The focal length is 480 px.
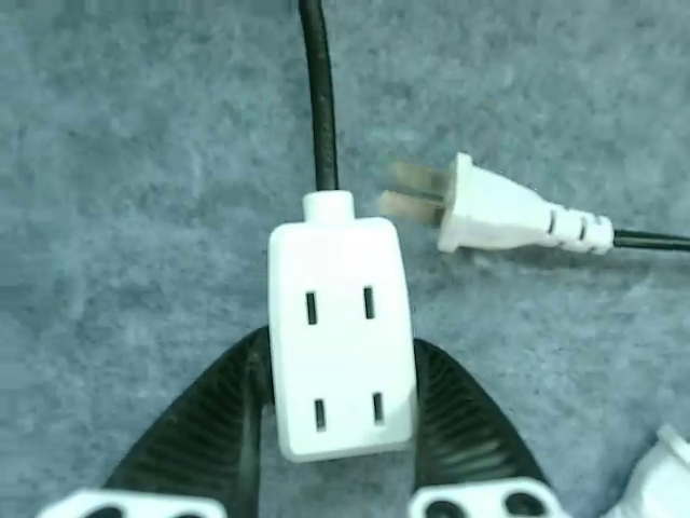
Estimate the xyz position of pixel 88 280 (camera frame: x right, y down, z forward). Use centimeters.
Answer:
(-8.9, 0.7, 16.2)

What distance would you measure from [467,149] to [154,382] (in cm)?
12.7

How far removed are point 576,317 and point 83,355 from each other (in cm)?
16.0

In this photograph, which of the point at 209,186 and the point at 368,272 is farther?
the point at 209,186

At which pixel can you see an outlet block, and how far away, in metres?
(342, 308), 0.113 metres

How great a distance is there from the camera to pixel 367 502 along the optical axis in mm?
158

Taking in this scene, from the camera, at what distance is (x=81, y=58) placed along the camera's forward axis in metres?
0.162

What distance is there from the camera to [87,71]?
162 mm

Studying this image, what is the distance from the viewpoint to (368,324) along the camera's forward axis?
0.113 metres

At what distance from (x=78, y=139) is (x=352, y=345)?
120 mm

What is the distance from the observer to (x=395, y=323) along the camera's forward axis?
11.4cm

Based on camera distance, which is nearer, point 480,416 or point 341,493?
point 480,416

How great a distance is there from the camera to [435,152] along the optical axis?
157mm

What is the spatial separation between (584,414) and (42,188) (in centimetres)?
19.1

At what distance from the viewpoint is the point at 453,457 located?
0.088 metres

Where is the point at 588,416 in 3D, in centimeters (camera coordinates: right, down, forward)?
(7.2, 4.9, 15.3)

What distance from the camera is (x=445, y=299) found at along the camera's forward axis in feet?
0.515

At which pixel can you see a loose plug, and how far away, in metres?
(491, 210), 0.140 metres

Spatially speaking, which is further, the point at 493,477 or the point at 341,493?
the point at 341,493
